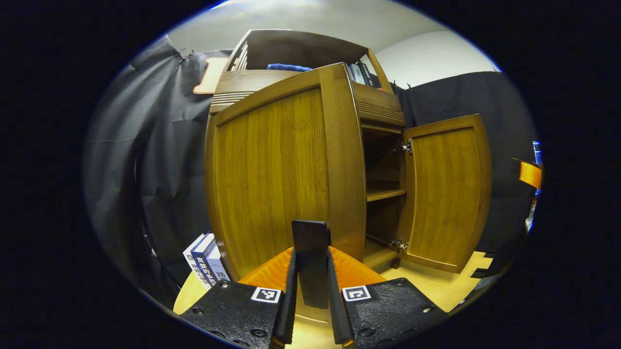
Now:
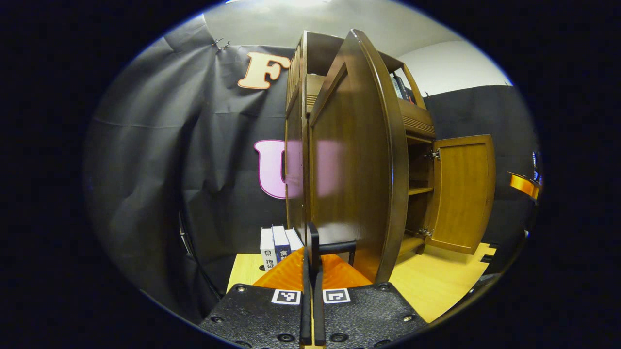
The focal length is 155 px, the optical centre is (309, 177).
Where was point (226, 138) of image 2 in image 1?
[179, 145]
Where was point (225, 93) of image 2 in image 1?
[182, 101]
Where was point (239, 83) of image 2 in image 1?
[195, 90]
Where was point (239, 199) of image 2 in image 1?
[193, 205]
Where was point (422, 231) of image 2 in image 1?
[395, 243]
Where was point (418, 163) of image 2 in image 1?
[387, 160]
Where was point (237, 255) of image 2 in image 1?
hidden
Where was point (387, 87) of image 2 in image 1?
moved
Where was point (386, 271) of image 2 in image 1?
on the gripper
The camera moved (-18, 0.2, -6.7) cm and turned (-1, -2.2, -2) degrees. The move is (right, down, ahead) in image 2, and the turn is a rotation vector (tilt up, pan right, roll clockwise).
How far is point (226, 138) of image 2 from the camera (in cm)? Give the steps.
Same point in image 1: (179, 145)
Lens distortion: too large to triangulate
Depth by eye ≈ 55.1 cm
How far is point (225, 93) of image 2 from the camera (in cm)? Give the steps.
Same point in image 1: (182, 101)
Lens distortion: too large to triangulate
Depth by eye ≈ 52.5 cm
